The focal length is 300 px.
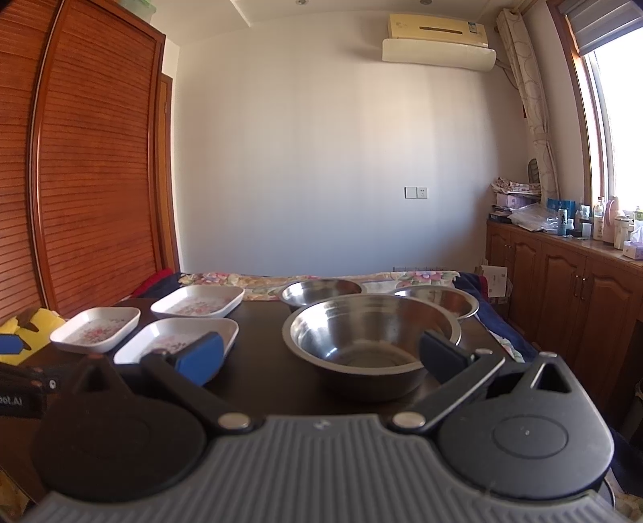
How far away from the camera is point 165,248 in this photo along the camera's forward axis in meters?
1.368

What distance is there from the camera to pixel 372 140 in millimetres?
2037

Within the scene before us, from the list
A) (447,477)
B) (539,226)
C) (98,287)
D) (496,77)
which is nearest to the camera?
(447,477)

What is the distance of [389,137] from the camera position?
202.0 centimetres

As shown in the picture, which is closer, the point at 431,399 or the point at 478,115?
the point at 431,399

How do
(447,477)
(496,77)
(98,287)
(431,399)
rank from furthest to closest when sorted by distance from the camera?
(496,77) → (98,287) → (431,399) → (447,477)

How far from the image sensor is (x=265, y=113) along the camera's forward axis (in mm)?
2061

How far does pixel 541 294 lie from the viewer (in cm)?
133.4

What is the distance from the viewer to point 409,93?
192.2 centimetres

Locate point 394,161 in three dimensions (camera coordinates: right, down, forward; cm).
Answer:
(53.0, -76.1, 205.3)

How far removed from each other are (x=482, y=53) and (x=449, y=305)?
2.218 meters

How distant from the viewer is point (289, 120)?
2060 mm

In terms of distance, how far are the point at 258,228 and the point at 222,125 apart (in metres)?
0.904

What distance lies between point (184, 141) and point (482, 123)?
242.2 centimetres

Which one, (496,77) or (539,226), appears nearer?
(539,226)

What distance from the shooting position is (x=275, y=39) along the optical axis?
6.270 feet

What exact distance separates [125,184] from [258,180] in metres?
1.217

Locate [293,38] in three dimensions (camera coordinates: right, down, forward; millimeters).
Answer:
(-239, -1835, 1897)

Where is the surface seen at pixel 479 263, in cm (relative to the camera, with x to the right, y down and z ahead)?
(124.2, -1.0, 213.6)

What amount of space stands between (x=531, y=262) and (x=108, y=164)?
2.201 m

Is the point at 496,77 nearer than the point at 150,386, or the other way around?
the point at 150,386

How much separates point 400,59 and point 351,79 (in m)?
0.416

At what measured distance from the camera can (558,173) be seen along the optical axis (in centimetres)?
149.0
